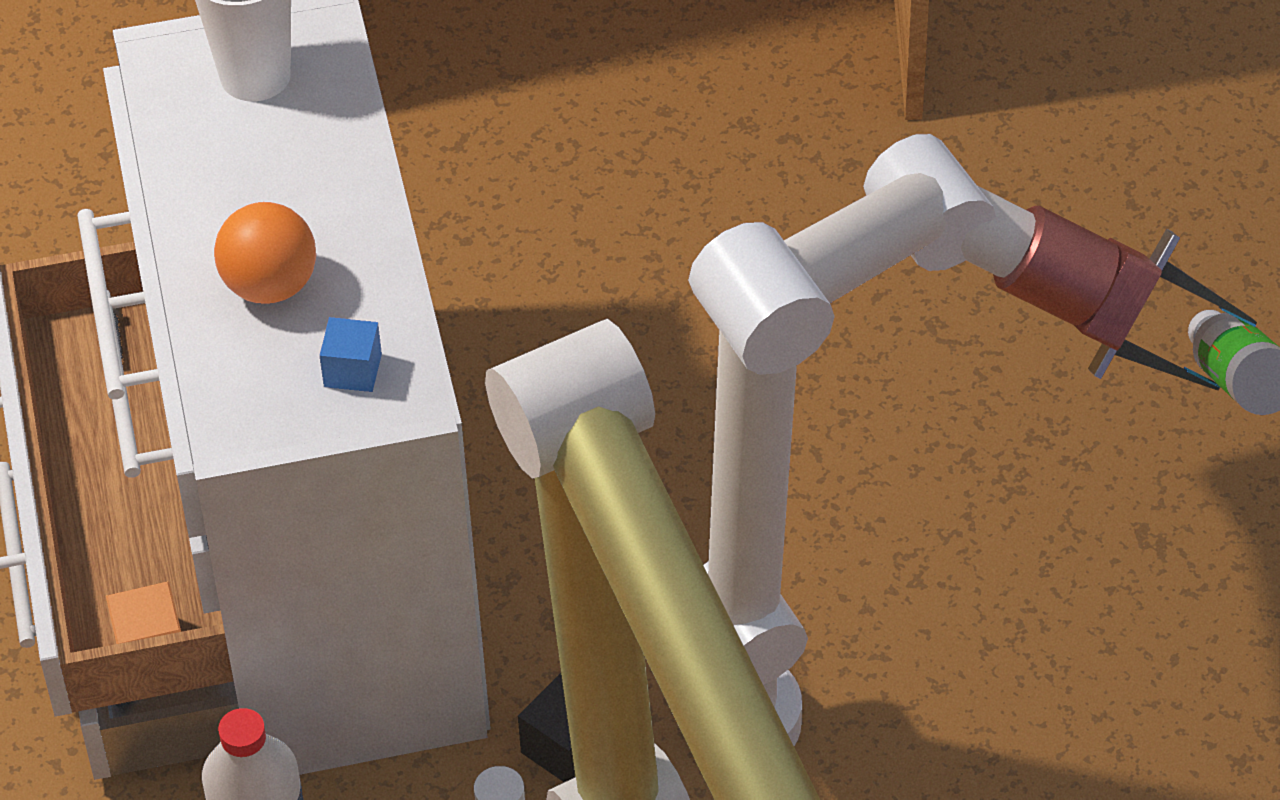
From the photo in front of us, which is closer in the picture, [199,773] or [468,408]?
[199,773]

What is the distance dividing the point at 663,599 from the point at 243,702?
0.561 meters

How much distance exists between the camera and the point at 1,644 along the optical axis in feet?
8.912

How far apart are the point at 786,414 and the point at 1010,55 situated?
2.594 feet

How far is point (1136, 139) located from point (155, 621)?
937 millimetres

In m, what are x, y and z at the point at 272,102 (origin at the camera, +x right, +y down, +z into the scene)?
(-0.253, -0.205, 2.565)

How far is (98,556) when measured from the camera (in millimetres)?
2639

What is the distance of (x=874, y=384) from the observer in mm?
2851

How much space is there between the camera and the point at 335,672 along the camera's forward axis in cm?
255.4

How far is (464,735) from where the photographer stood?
2.648m

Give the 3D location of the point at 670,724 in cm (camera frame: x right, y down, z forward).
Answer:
(2.2, 23.2, 266.0)

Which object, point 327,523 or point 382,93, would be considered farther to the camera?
point 382,93

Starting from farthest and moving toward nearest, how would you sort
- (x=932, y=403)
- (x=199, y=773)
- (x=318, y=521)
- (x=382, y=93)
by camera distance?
(x=382, y=93)
(x=932, y=403)
(x=199, y=773)
(x=318, y=521)

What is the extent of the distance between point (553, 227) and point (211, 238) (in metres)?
0.519

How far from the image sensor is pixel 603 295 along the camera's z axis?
114.68 inches

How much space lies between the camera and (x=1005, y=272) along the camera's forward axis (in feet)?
8.403

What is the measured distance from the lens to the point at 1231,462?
2.797 metres

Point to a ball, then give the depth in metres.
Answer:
(265,252), 2.401 metres
